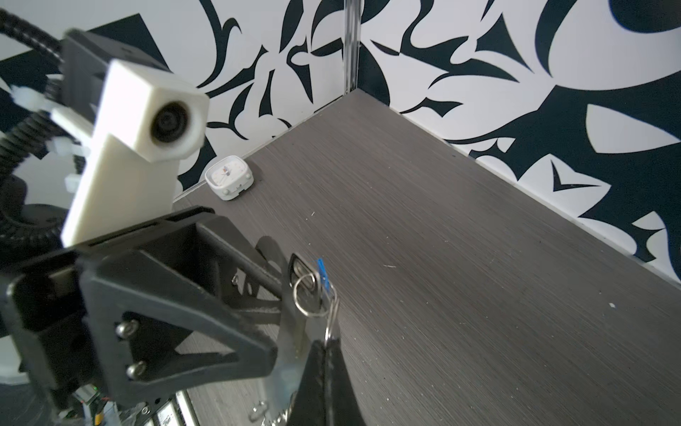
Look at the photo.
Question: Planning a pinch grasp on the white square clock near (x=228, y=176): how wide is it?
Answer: My estimate is 0.090 m.

